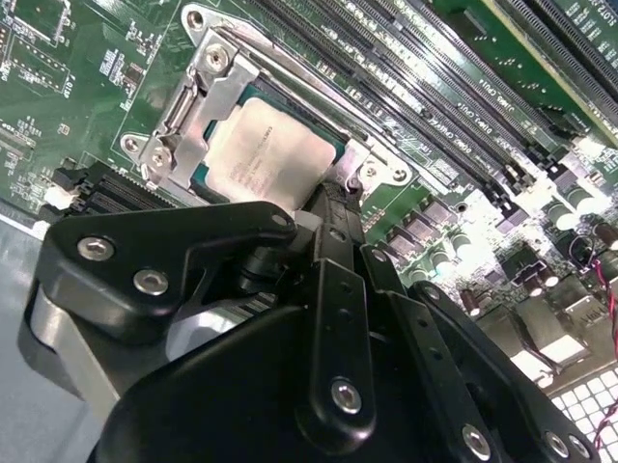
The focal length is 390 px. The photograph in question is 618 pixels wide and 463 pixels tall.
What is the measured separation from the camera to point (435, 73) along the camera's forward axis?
0.132 m

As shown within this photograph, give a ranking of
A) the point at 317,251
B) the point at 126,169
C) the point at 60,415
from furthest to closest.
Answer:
1. the point at 126,169
2. the point at 60,415
3. the point at 317,251

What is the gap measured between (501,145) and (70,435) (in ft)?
0.616

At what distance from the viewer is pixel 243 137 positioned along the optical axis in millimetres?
143

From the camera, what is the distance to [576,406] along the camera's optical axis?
0.164m

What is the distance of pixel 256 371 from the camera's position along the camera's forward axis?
0.219 feet

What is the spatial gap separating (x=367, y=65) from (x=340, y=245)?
0.065 metres

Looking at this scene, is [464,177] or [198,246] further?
[464,177]

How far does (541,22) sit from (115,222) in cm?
13.2

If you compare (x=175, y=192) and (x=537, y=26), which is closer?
(x=537, y=26)

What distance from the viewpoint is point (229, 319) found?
203 mm

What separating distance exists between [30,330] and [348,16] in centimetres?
12.3

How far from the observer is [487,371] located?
94mm

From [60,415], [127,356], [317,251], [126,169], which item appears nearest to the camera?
[127,356]

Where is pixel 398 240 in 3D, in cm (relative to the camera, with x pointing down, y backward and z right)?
(0.5, -16.6, 3.9)

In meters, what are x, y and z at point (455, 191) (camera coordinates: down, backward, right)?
(-0.016, -0.159, 0.062)

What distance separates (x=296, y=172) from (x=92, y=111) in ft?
0.273

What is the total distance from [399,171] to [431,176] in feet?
0.043

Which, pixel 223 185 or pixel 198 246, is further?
pixel 223 185

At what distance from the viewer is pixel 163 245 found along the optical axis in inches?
3.14

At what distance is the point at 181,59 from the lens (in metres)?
0.135

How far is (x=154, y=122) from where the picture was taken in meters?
0.149

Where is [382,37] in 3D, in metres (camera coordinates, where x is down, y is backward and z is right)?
(-0.064, -0.127, 0.025)
